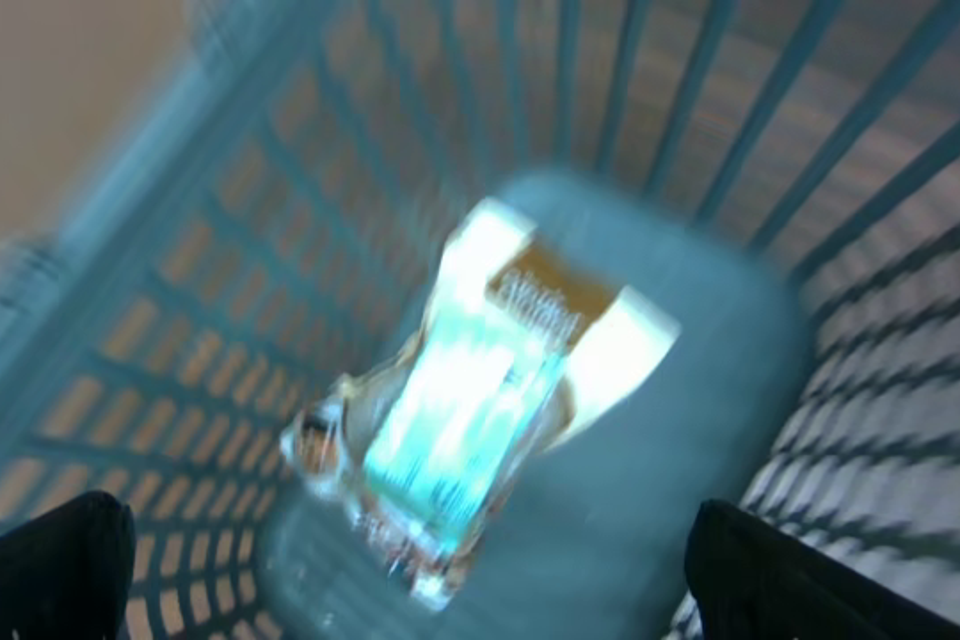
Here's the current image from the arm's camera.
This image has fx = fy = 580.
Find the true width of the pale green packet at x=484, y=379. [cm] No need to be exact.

Close to 7 centimeters.

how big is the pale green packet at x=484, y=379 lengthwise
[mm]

It's about 128 millimeters long.

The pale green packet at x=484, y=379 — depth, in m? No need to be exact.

Its depth is about 0.34 meters.

